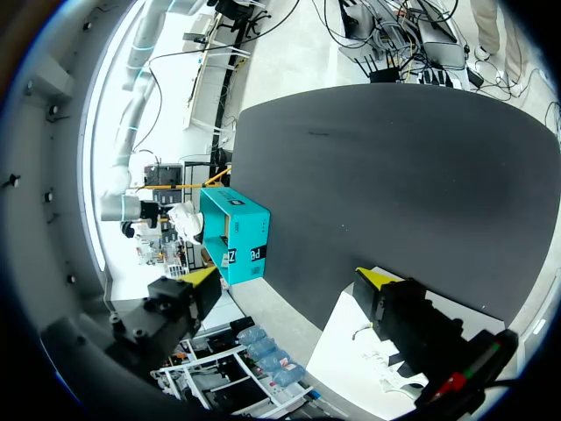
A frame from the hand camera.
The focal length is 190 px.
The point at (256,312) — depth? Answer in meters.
2.479 m
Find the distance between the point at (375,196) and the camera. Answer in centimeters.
35.8 cm
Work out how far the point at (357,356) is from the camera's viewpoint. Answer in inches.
13.8 in
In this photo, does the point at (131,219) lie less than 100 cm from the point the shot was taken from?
yes
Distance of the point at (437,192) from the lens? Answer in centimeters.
25.1 cm
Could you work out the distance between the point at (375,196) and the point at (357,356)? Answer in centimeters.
43.1 cm
